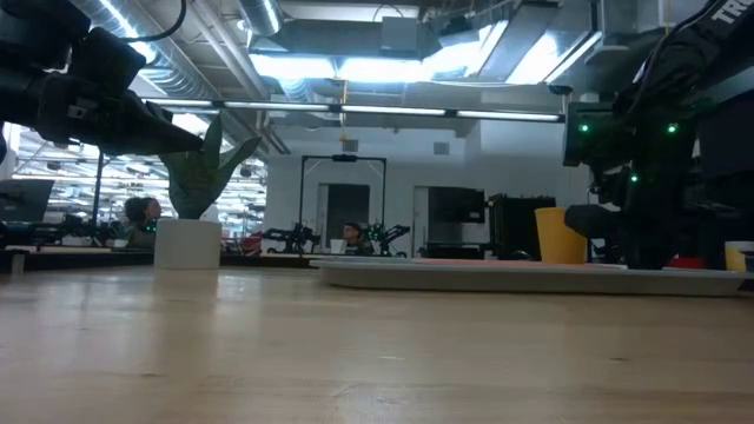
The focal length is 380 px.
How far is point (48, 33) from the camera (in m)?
0.379
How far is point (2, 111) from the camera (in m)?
0.369
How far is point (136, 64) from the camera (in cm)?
41.0
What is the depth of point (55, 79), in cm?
30.4
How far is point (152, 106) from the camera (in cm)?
41.5
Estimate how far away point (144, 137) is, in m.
0.388
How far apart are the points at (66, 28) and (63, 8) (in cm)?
1.8
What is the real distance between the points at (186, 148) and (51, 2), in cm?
18.8
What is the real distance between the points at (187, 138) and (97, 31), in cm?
12.4
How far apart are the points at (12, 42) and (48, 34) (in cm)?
3.1
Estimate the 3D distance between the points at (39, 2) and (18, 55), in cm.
5.8
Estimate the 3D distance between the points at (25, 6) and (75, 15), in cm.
4.0
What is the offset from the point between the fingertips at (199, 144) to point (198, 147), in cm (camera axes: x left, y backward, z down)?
0.0, 0.3, 0.4
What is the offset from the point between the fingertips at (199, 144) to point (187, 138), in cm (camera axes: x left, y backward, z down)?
0.8, 0.8, -0.5
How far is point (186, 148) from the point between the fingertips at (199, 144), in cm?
1.4
